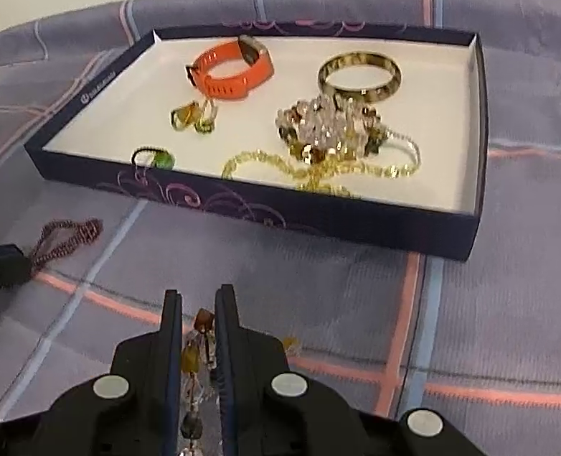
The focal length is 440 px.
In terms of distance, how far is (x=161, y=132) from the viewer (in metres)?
0.31

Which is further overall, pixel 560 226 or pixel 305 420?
pixel 560 226

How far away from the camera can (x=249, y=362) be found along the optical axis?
3.63 inches

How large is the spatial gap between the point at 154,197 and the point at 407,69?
0.691 ft

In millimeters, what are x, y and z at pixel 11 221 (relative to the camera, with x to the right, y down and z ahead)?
(-189, -2, 270)

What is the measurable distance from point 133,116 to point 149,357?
0.28 m

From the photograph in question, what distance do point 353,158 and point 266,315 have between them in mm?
107

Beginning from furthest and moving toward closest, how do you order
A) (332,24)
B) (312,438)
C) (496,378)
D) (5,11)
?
(5,11), (332,24), (496,378), (312,438)

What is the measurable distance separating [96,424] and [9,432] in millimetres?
18

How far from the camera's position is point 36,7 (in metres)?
0.50

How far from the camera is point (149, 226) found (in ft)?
0.81

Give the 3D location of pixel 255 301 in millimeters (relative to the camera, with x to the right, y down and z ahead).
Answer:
(-11, 35, 205)

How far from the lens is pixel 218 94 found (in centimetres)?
31.9

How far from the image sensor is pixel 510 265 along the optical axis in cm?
19.2

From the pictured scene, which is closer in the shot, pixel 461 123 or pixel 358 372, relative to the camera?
pixel 358 372

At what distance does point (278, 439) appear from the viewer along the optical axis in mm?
73

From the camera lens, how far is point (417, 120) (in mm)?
272

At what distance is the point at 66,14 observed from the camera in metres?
0.48

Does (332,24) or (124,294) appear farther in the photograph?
(332,24)

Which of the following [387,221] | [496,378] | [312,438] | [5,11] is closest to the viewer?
[312,438]

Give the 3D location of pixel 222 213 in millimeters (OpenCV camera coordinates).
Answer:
(-32, -8, 243)

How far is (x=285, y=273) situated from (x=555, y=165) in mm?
175

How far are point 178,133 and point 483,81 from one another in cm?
21.2
